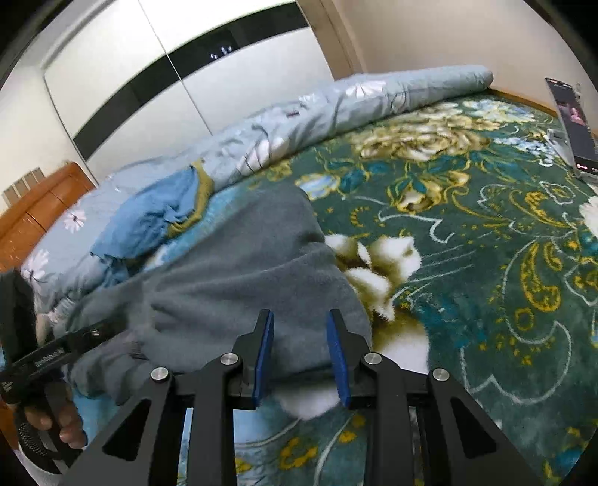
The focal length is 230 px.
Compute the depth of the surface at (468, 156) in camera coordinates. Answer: 216 millimeters
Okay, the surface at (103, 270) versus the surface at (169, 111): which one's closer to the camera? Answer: the surface at (103, 270)
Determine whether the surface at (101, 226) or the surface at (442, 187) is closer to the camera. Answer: the surface at (442, 187)
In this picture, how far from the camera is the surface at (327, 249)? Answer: 165 millimeters
